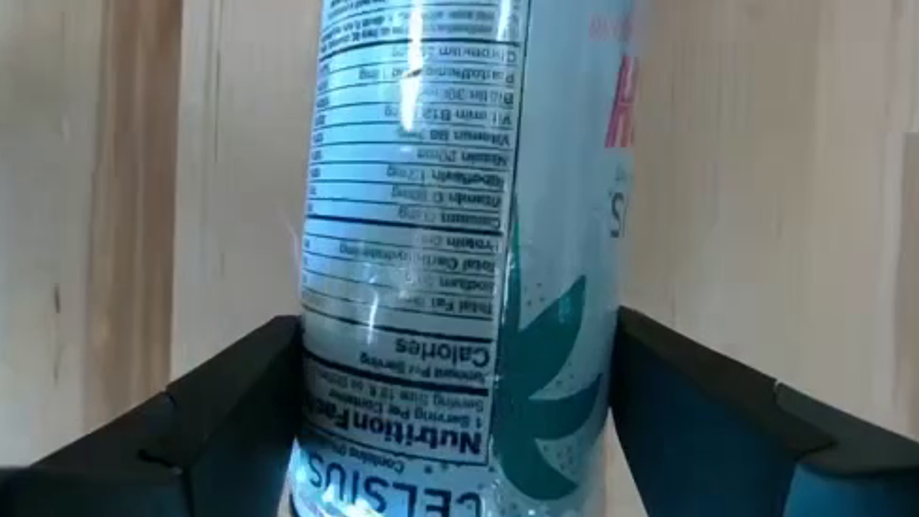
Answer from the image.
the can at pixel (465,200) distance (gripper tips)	3.7 cm
